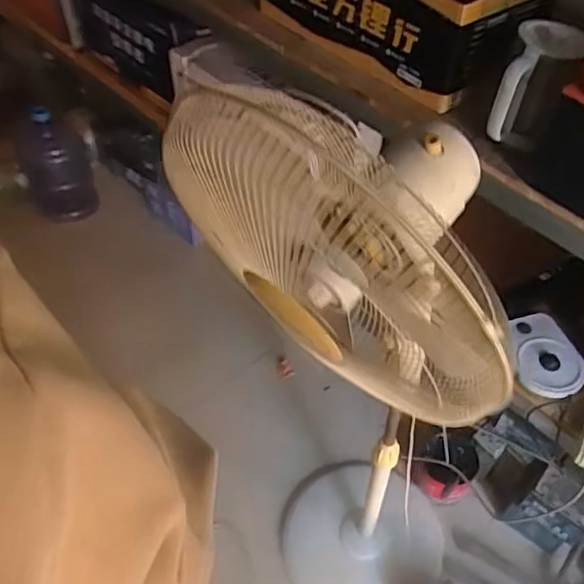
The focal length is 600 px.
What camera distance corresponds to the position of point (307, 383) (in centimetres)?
172.9

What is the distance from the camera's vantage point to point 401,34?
110.9 centimetres

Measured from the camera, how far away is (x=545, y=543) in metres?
1.365

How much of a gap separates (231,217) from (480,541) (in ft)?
3.808

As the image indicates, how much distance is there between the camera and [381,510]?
4.578ft

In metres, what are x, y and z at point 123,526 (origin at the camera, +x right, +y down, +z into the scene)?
(-0.053, 0.076, 0.194)

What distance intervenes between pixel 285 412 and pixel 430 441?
17.38 inches

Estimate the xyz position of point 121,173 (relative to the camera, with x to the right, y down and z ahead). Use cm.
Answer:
(-59.4, -41.2, 231.3)

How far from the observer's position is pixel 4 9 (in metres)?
2.287

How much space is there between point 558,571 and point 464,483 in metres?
0.312

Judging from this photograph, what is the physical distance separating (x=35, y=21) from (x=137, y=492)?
234.7 centimetres

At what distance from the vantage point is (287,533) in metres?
1.375

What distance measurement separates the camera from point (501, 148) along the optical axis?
1083 mm

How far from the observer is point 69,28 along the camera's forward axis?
2052 millimetres

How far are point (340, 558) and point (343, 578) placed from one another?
44mm

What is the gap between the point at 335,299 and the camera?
62.8 cm

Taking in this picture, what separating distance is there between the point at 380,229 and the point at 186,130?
22.3 cm

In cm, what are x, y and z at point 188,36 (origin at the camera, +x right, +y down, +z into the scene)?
(-24.4, -62.6, 161.3)
